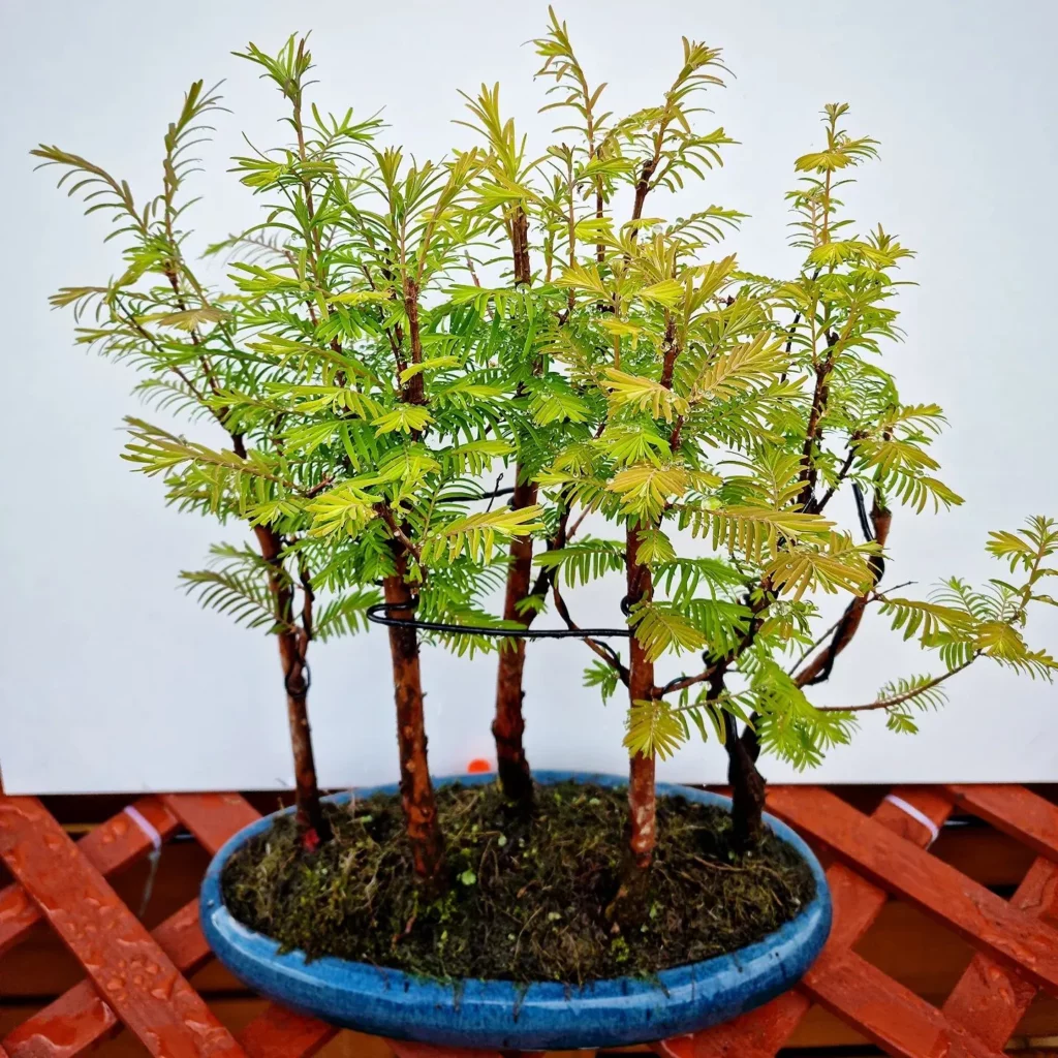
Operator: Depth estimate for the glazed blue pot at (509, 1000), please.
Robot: 69.4 centimeters.
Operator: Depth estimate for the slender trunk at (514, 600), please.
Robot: 75.3 centimeters.
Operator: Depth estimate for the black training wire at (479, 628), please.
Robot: 65.0 centimeters.
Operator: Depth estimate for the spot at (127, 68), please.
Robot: 88.5 centimeters.
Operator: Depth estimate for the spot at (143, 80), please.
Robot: 88.7 centimeters.
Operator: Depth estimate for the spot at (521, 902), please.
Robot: 74.6 centimeters.
